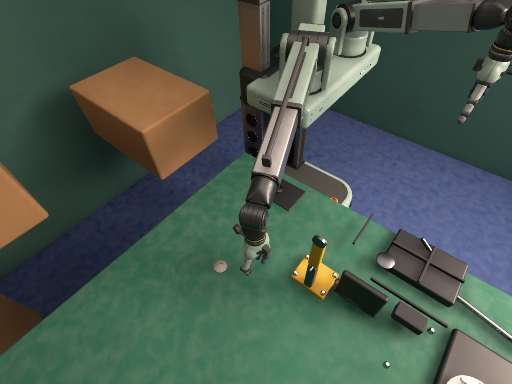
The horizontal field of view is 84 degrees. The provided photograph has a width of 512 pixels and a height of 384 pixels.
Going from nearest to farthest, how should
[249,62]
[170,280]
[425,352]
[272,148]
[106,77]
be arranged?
1. [272,148]
2. [425,352]
3. [170,280]
4. [249,62]
5. [106,77]

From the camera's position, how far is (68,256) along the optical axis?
1.826m

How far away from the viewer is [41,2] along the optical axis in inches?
50.85

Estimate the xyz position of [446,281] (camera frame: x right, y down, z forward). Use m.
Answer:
(0.570, 0.268, 0.858)

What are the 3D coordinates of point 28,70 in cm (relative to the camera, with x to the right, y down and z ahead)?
(-108.8, -58.1, 137.1)

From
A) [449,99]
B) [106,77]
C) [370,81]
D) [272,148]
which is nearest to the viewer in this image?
[272,148]

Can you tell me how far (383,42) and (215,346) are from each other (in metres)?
2.227

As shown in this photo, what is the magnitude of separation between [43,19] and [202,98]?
865 millimetres

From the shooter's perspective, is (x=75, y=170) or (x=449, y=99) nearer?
(x=75, y=170)

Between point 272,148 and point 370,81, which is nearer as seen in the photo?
point 272,148

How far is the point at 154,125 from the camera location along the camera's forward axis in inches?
42.66

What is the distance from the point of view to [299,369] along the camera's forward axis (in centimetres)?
75.7

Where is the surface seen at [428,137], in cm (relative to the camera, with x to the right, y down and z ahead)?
(137.7, -43.5, 228.8)

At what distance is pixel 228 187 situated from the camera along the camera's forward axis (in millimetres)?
1171

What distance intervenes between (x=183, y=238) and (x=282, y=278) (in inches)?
14.84

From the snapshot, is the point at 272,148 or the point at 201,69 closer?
the point at 272,148

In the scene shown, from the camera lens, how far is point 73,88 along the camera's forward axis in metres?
1.270

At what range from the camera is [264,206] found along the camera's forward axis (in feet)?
2.263

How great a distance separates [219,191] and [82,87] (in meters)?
0.782

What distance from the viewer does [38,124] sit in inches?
59.53

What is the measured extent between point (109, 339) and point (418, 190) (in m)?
2.069

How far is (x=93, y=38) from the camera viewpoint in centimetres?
152.3

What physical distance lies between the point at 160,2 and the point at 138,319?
5.740ft
